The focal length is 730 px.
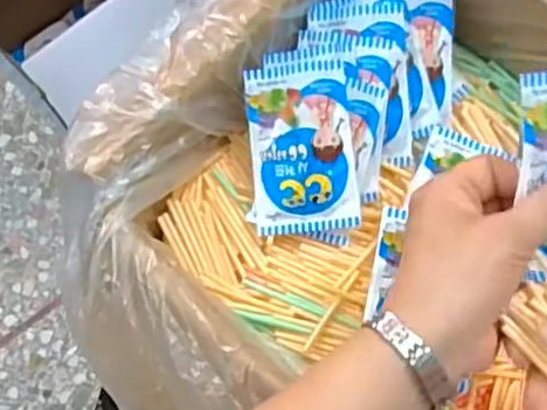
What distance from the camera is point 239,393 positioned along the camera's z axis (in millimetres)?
370

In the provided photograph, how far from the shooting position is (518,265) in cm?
32.8

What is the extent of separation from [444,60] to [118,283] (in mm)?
265

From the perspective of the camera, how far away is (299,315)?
46.3 cm

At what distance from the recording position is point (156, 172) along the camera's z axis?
1.469 ft

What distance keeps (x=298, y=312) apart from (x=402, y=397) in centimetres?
15.5

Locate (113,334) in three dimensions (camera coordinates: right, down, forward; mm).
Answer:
(-88, 72, 403)

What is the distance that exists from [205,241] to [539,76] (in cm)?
23.9

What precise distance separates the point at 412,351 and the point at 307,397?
0.162ft

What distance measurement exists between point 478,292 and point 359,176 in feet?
0.553

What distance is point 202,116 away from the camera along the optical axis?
1.538 feet

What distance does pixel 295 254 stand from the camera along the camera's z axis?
480 mm

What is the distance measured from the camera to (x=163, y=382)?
0.393 meters

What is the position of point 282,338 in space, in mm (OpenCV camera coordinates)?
(6, 86, 462)

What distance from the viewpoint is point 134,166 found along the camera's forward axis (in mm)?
439

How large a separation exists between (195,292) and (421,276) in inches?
5.45

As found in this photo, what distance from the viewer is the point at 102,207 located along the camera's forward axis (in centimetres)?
42.9

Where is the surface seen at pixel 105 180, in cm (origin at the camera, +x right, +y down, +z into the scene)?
(-9.6, -1.3, 43.1)
